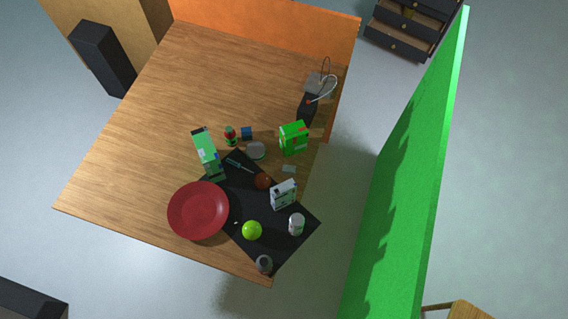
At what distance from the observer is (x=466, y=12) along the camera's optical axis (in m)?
1.259

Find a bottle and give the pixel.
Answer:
(230, 136)

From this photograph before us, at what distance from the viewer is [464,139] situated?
96.65 inches

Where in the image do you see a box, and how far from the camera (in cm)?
(283, 194), 125.6 cm

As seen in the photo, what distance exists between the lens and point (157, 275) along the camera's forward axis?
6.681 ft

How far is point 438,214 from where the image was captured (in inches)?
87.30

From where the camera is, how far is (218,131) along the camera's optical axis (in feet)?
5.045

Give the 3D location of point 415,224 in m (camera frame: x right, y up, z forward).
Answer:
(0.378, -0.186, 1.017)

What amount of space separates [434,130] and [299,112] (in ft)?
1.767

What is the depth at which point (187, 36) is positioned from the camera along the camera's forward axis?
1771 millimetres

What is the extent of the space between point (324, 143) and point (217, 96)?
1.010 m

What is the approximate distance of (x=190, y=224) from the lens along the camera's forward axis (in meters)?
1.352

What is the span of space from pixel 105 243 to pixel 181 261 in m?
0.477

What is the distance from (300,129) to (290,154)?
149 millimetres

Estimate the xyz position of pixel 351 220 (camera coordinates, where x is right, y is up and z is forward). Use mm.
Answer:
(421, -381, 2192)

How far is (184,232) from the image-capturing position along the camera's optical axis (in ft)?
4.351

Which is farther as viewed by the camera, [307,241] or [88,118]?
[88,118]

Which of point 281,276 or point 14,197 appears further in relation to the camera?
point 14,197

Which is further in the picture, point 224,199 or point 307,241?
point 307,241

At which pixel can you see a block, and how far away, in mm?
(288, 170), 1430 mm

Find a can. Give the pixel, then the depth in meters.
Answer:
(255,151), 1.456 meters
